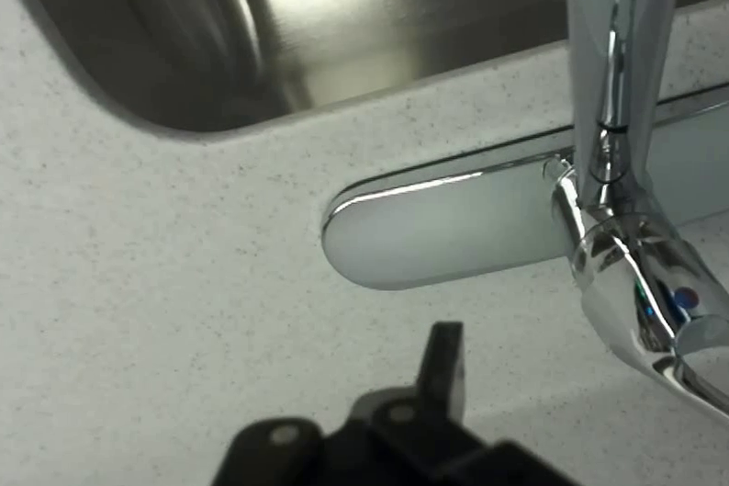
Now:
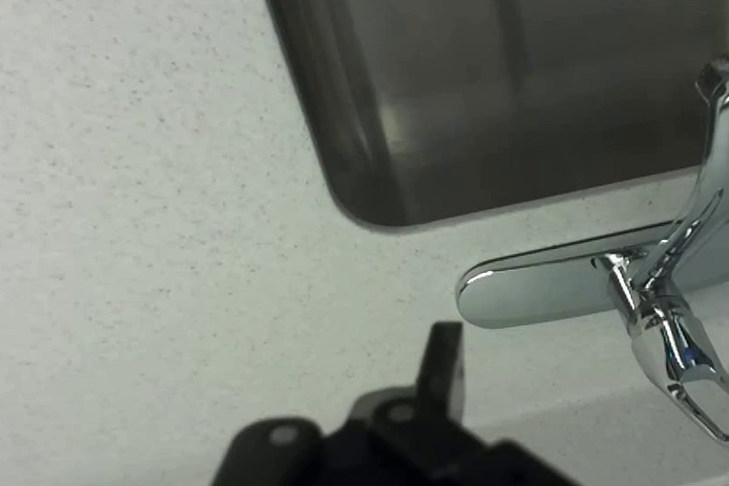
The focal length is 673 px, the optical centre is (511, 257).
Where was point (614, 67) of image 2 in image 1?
out of view
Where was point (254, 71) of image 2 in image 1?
out of view
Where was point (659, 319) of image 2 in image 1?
[620, 252]
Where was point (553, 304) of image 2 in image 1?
[475, 248]
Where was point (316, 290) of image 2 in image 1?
[103, 237]
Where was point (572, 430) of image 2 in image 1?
[542, 440]
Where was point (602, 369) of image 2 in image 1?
[582, 351]
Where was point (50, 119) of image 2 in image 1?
out of view
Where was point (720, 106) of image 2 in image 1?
out of view
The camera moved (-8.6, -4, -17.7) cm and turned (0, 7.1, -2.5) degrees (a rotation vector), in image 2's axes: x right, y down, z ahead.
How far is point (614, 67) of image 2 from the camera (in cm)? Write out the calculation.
Same point in image 1: out of view, so can't triangulate
Depth by eye: about 56.0 cm
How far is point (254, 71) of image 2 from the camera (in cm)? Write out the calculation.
Same point in image 1: out of view, so can't triangulate
Depth by eye: about 35.8 cm
